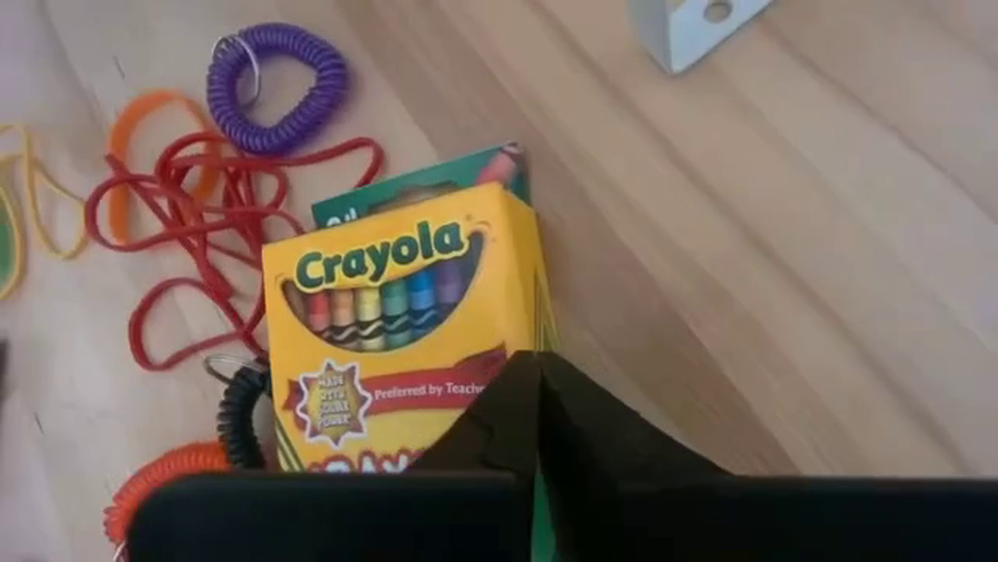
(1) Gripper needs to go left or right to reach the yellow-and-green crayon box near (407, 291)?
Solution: left
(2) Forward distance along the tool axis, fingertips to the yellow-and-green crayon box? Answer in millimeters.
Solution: 14
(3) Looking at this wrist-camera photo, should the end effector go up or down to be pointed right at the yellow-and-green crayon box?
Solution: up
